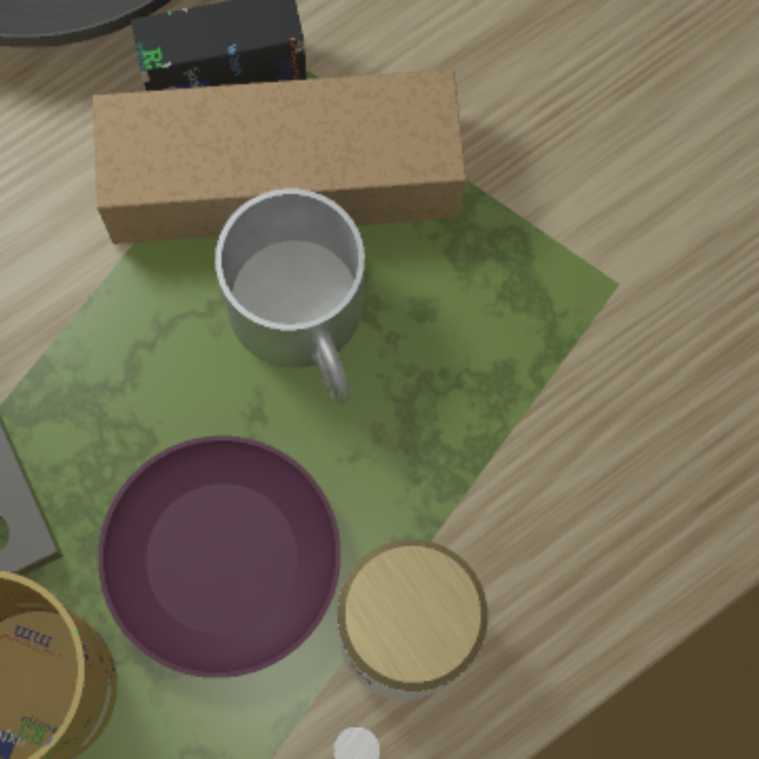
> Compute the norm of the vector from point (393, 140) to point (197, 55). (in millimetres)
121
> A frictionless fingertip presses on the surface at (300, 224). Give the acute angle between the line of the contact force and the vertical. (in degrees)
90
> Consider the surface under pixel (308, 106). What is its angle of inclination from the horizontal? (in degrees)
0
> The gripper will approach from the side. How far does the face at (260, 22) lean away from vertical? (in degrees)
90
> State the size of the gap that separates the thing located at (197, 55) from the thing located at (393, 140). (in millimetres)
10
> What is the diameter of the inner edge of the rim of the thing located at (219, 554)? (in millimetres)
129
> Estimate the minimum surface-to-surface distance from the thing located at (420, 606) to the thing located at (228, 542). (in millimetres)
6
